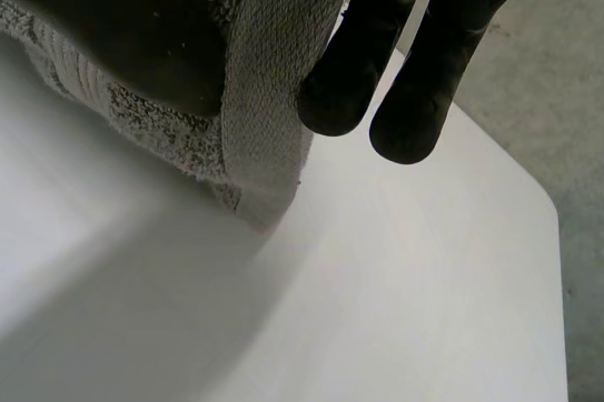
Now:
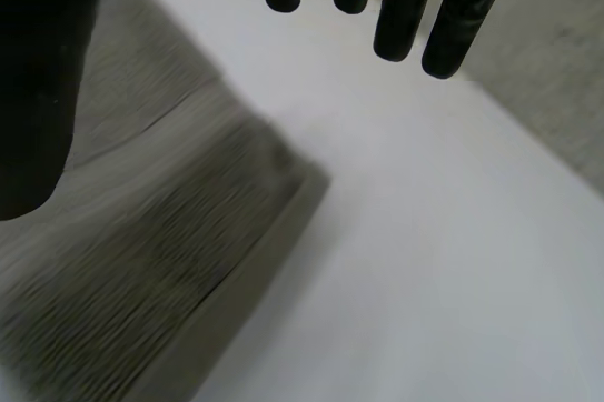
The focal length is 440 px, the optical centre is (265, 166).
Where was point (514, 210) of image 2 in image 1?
[453, 175]
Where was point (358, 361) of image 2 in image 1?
[329, 278]
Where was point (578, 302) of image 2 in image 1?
[504, 249]
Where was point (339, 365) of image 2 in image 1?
[314, 280]
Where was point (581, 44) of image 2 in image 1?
[508, 38]
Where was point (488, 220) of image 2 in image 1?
[432, 181]
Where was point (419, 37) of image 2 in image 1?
hidden
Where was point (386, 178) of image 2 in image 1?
[347, 142]
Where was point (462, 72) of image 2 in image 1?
hidden
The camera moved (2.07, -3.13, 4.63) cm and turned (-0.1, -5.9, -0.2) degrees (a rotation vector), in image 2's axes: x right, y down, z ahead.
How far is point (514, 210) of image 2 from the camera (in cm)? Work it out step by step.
Match in image 1: (453, 175)
Lens distortion: small
With the camera's turn undone = (453, 175) rotated by (0.1, 5.9, 0.2) degrees = (509, 175)
Disparity in y = 175 - 210 = -35 px
Pixels from centre = 175 - 166 = 9 px
Depth = (focal length · move down - pixels from centre · move ahead) / disparity = (440 · (-3.13) - 9 · 4.63) / (-35) = (-1377.2 - 41.67) / (-35) = -1418.87 / (-35) = 40.5 cm
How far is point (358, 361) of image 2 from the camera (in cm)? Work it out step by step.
Match in image 1: (329, 278)
Lens distortion: small
With the camera's turn undone = (329, 278) rotated by (0.1, 5.9, 0.2) degrees = (376, 280)
Disparity in y = 280 - 361 = -81 px
Pixels from centre = 280 - 166 = 114 px
Depth = (focal length · move down - pixels from centre · move ahead) / disparity = (440 · (-3.13) - 114 · 4.63) / (-81) = (-1377.2 - 527.82) / (-81) = -1905.02 / (-81) = 23.5 cm
